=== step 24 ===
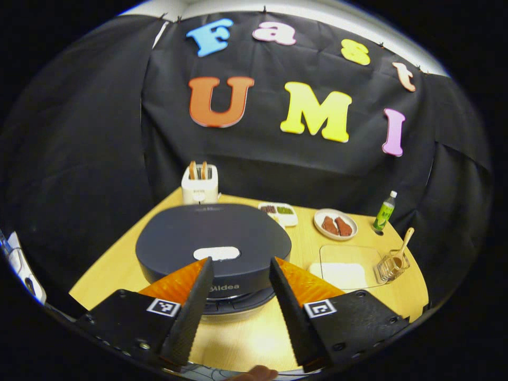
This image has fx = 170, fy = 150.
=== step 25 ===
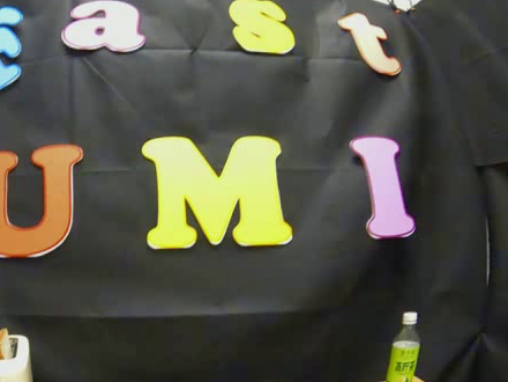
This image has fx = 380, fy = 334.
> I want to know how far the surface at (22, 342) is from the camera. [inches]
19.9 inches
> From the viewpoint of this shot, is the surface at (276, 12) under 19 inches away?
no
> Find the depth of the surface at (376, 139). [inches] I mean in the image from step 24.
26.4 inches
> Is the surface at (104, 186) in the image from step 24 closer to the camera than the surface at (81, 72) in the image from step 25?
yes
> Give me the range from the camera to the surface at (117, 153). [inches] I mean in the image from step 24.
23.3 inches
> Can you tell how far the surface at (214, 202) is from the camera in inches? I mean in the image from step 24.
21.6 inches
